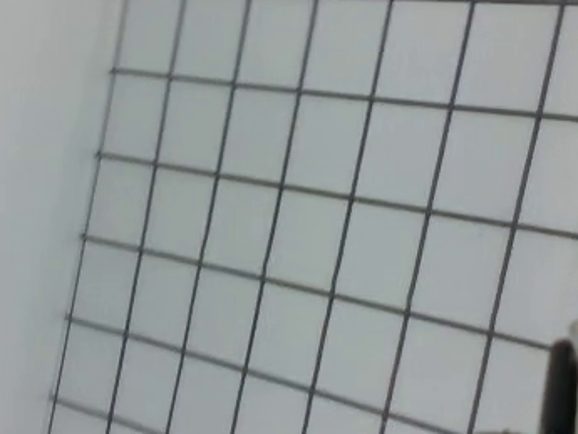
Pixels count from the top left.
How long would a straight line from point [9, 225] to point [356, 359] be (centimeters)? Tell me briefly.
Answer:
A straight line from point [9, 225] to point [356, 359] would be 18.3 centimetres long.
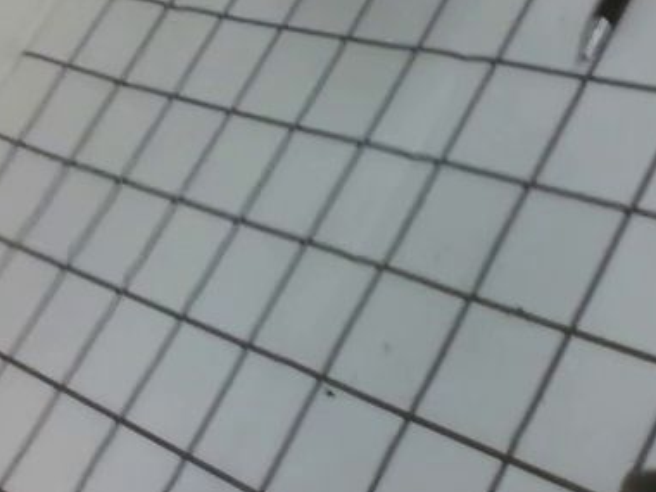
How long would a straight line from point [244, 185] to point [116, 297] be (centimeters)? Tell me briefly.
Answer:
A straight line from point [244, 185] to point [116, 297] would be 7.3 centimetres long.
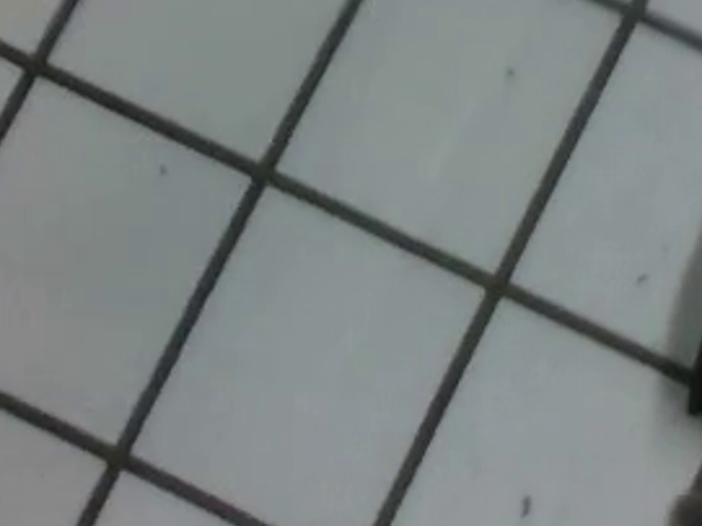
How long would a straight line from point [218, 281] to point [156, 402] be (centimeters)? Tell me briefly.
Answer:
A straight line from point [218, 281] to point [156, 402] would be 2.0 centimetres long.
